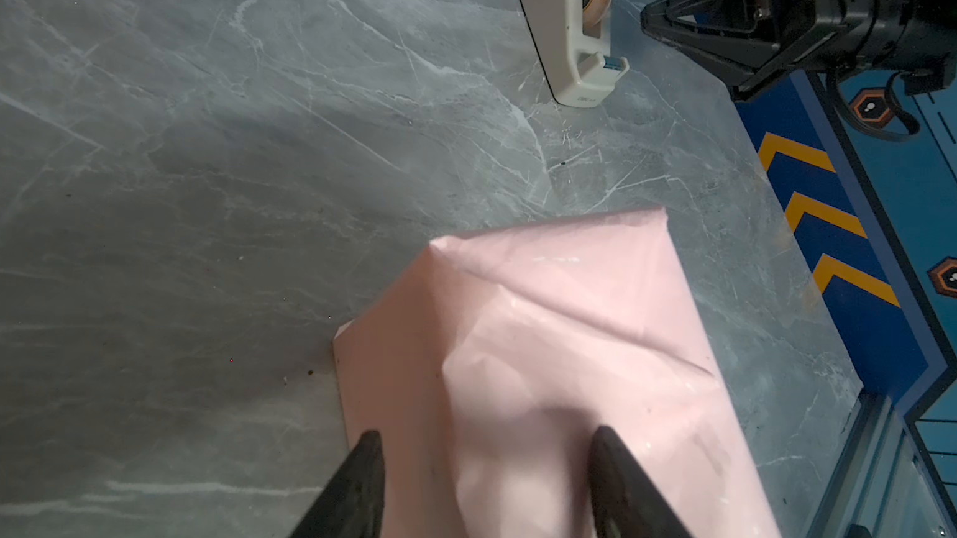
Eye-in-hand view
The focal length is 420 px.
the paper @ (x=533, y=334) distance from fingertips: 2.9 cm
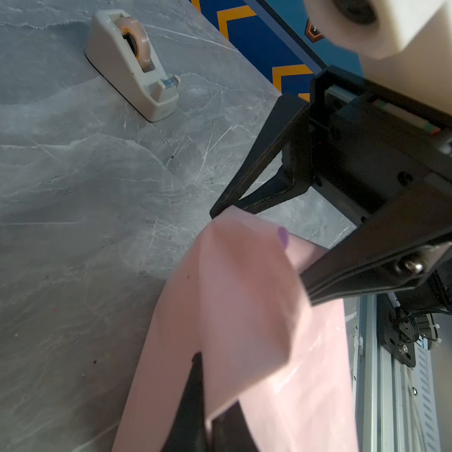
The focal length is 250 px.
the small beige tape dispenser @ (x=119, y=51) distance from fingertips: 31.3 cm
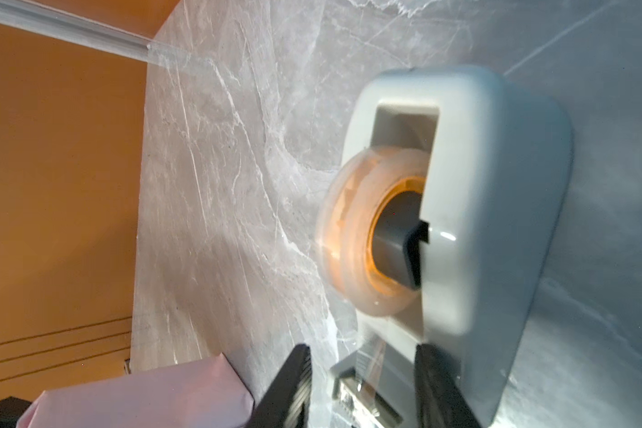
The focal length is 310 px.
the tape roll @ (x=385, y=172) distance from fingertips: 5.5 cm
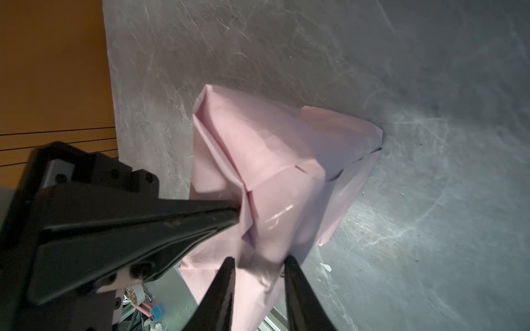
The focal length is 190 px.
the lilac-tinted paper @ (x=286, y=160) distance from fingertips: 5.7 cm
